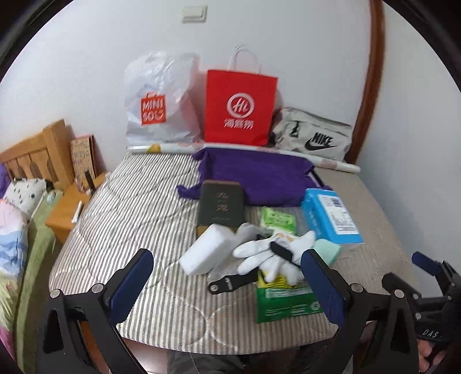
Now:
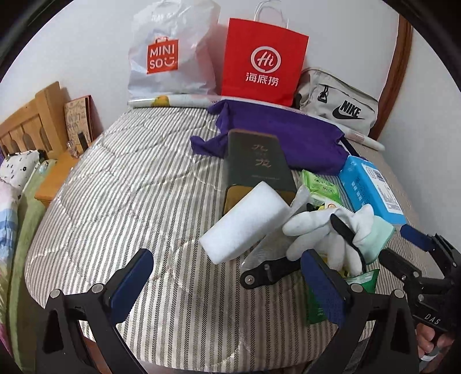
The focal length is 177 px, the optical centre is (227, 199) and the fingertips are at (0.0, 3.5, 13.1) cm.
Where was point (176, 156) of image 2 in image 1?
[166, 200]
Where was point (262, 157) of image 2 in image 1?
[222, 203]
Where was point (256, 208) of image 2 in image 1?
[209, 241]
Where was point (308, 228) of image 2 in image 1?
[252, 252]
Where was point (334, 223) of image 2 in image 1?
[274, 248]
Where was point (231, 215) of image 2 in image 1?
[195, 245]
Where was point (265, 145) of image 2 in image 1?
[227, 193]
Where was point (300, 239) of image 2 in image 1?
[247, 260]
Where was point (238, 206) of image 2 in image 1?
[199, 239]
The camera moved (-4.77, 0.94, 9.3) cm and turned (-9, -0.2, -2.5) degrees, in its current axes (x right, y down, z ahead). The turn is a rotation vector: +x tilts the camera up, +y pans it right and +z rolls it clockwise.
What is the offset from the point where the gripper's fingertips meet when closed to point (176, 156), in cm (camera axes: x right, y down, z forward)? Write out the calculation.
Same point in image 1: (166, 200)
Lens distortion: too large to triangulate
Depth by eye ≈ 28.7 cm
Right of the camera ≈ -8.7 cm
Down from the camera ≈ -7.3 cm
From the fingertips = (right, down, depth) - fingertips = (-8.7, -7.3, 28.7) - (0.0, 3.5, 13.1) = (-8.7, -10.8, 15.6) cm
Between the fingers? no
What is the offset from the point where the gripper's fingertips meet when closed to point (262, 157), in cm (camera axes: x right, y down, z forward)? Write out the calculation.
Same point in image 1: (222, 203)
Lens distortion: small
Corrected for the turn = (222, 203) rotated by (9, 0.2, 2.5) degrees = (223, 175)
Shift in x = 223 - 262 = -39 px
Pixels from centre = 223 - 227 = -4 px
Depth = (focal length × move right - pixels from centre × move ahead) / shift = (177 × (-4.77) - (-4) × 9.3) / (-39) = (-844.29 - (-37.2)) / (-39) = -807.09 / (-39) = 20.7 cm
Right of the camera ≈ 4.2 cm
Down from the camera ≈ -5.1 cm
From the fingertips = (right, down, depth) - fingertips = (4.2, -5.1, 20.7) - (0.0, 3.5, 13.1) = (4.2, -8.6, 7.6) cm
Between the fingers? no
